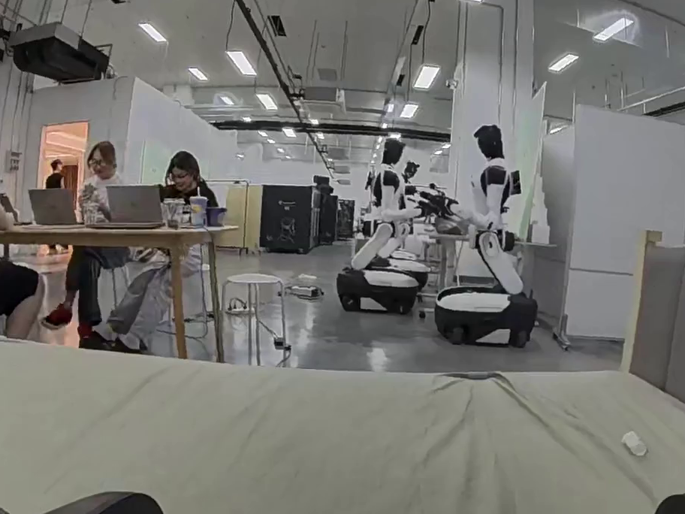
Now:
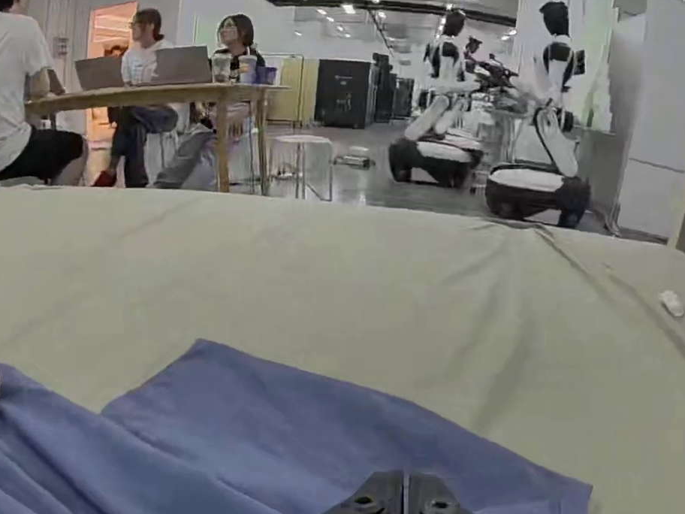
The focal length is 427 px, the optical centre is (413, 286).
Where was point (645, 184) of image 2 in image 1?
[589, 292]
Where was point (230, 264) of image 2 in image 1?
[214, 458]
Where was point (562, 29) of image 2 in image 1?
[496, 152]
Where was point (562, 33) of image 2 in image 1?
[497, 156]
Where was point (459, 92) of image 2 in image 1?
[401, 219]
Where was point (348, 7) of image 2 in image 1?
[288, 130]
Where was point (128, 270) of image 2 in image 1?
[114, 464]
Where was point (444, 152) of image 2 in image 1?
[391, 280]
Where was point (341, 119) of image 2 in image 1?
[286, 245]
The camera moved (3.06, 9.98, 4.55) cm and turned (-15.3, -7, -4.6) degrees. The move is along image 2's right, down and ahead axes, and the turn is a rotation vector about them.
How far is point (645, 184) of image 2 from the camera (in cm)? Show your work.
Match in image 1: (589, 292)
Lens distortion: too large to triangulate
Estimated depth ≈ 267.1 cm
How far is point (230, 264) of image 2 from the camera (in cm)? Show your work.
Match in image 1: (214, 458)
Lens distortion: too large to triangulate
Estimated depth ≈ 56.0 cm
